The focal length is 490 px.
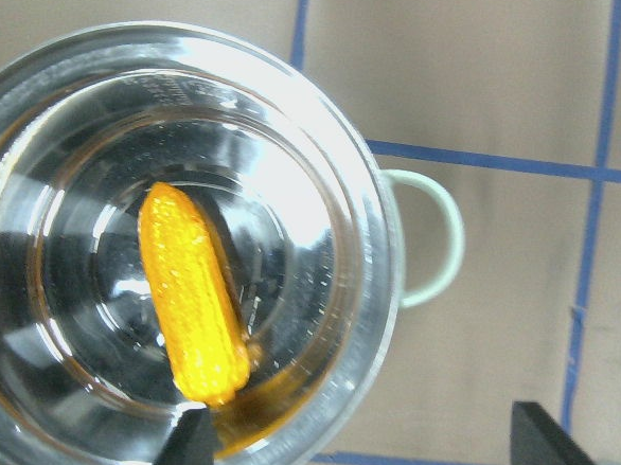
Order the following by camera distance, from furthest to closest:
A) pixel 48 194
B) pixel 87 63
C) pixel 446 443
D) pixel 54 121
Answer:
pixel 446 443, pixel 48 194, pixel 54 121, pixel 87 63

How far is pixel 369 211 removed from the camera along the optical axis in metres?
0.241

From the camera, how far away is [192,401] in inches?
11.72

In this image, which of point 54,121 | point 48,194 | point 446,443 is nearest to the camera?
point 54,121

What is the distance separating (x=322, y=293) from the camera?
307 millimetres

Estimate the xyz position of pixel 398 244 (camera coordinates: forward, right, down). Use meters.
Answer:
(0.242, 0.044, 0.006)

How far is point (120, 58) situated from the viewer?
9.66 inches

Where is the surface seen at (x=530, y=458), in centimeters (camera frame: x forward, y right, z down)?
(13.1, 6.0, 6.1)

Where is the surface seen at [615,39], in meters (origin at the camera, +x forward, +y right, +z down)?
(0.370, 0.235, -0.149)

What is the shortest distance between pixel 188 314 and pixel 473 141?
0.795 feet

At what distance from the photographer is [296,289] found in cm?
32.3

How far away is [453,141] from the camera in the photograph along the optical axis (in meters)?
0.370

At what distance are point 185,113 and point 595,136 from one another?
30.3cm

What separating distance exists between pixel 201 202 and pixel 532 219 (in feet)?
0.806

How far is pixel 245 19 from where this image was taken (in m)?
0.370

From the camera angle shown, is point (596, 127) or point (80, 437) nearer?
point (80, 437)

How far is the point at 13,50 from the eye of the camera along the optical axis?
0.371 meters

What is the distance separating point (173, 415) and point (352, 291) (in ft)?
0.446

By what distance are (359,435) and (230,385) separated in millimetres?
134

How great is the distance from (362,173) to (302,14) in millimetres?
191

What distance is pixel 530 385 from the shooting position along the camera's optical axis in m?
0.369

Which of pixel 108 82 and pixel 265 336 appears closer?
pixel 108 82
